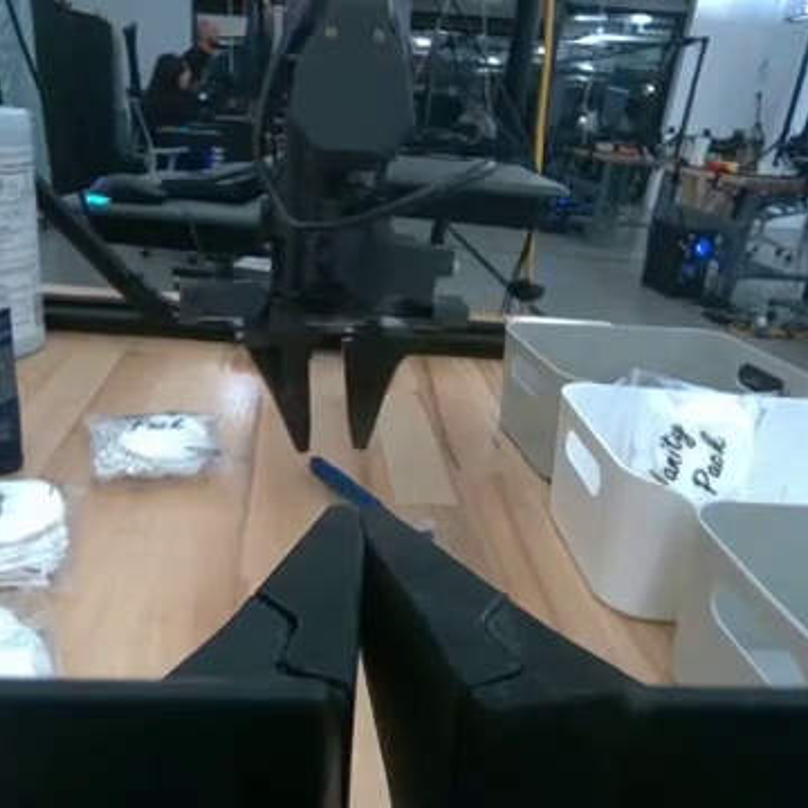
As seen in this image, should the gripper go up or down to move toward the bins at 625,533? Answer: down
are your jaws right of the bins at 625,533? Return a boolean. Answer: false
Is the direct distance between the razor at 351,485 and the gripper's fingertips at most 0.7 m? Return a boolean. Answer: true
